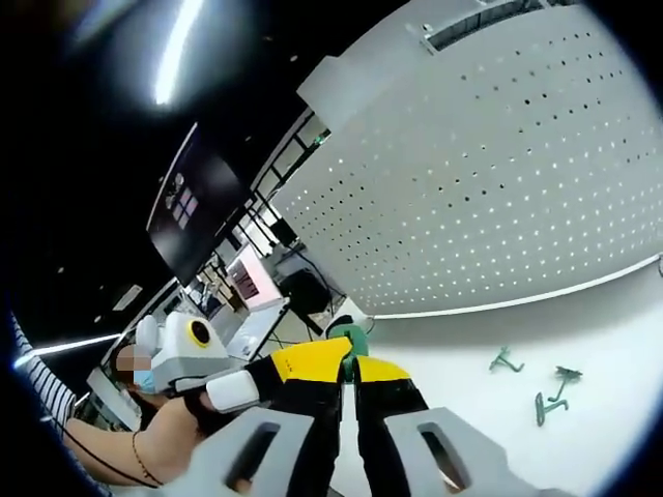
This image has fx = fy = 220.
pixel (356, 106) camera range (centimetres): 228.8
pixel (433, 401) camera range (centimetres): 25.1
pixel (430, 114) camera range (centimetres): 19.6
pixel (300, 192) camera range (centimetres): 38.7
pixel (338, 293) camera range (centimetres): 274.2
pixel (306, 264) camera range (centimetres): 283.9
